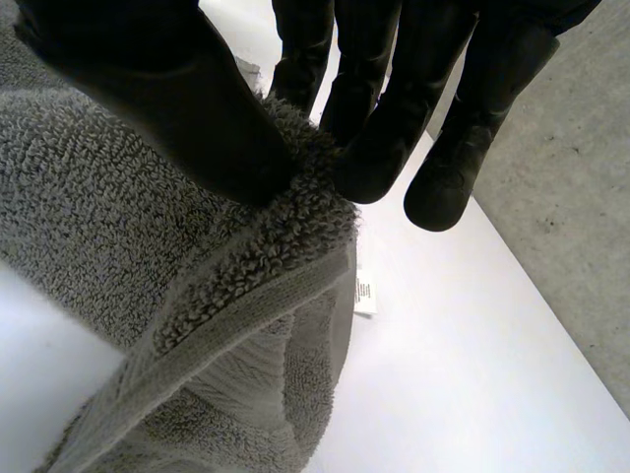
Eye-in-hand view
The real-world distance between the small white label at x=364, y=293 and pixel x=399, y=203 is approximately one hundred eighty-three millimetres.
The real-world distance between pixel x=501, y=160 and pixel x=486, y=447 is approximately four hundred eighty-six millimetres.
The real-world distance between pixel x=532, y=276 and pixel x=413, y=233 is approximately three hundred three millimetres.
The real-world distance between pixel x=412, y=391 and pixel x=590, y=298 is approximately four hundred thirty-six millimetres.
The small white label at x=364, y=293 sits three hundred fifty-three millimetres from the camera.
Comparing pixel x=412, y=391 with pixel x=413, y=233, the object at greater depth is pixel x=413, y=233.
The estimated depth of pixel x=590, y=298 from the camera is five hundred ninety-one millimetres.
